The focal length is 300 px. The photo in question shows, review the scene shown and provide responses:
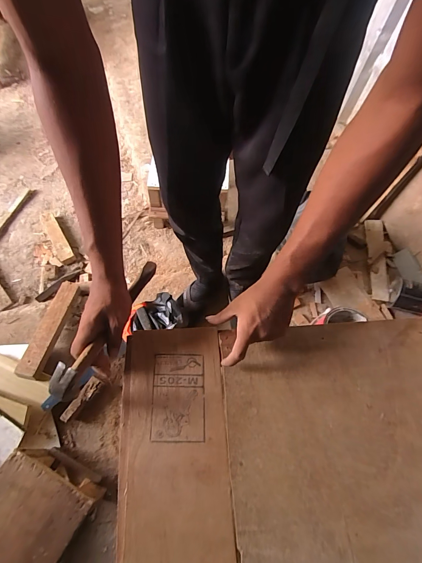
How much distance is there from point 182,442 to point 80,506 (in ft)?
1.329

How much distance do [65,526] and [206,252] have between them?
0.734 m

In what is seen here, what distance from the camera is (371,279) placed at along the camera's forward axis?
1153 millimetres

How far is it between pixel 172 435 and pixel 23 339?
0.823m

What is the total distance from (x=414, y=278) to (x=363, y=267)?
0.171 meters

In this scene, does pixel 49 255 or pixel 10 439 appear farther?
pixel 49 255

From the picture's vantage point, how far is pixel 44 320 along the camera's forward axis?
967 millimetres

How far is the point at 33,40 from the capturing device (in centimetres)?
28.9

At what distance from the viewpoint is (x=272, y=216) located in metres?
0.615

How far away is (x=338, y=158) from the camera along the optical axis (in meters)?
0.353

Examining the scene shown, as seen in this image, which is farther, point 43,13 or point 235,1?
point 235,1

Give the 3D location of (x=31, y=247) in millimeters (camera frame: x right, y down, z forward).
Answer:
(-739, -136, 1181)

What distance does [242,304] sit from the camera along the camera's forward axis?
43.8cm

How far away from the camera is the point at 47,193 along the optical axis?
53.98 inches

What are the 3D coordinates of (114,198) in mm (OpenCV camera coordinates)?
(-134, -112, 404)

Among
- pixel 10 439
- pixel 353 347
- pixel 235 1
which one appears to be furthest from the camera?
pixel 10 439

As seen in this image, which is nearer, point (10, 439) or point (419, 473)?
point (419, 473)

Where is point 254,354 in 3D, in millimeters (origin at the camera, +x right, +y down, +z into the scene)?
(67, 119, 479)

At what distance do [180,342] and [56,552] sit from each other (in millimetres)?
544

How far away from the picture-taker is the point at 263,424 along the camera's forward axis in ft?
1.416

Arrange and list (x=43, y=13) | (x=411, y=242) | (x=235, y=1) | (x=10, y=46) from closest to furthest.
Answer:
(x=43, y=13), (x=235, y=1), (x=411, y=242), (x=10, y=46)

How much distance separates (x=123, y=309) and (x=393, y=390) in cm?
42.0

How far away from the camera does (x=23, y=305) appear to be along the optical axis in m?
1.072
